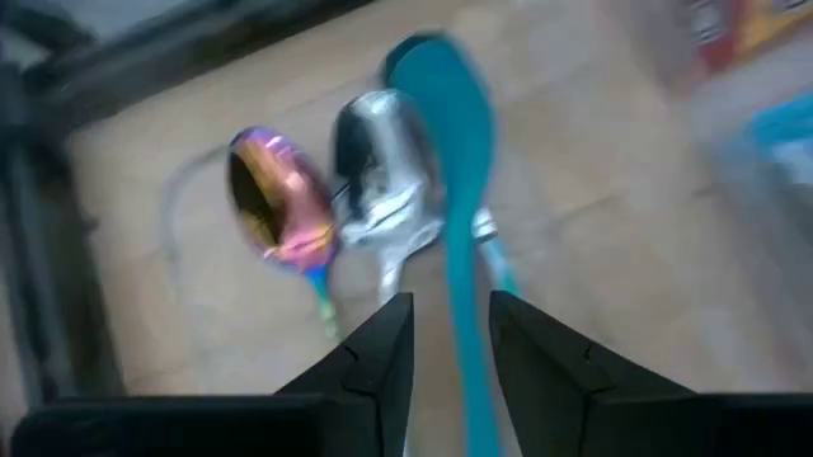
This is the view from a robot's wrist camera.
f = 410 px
Query: For the next grasp on the iridescent spoon @ (281, 196), shift left or shift right?
Result: Left
Query: how much do i slide the jaws over and up or down so they're lined up on the teal spoon @ (427, 70)
Roughly is fine. Don't use digits.
Result: Left by zero inches; up by two inches
Query: In the gripper's camera frame: up or down to point at the iridescent spoon @ (281, 196)?
Result: Up
Query: After a 3 inches push forward along its pointing axis, is the end effector still shy of the iridescent spoon @ (281, 196)? True or false?
Result: False
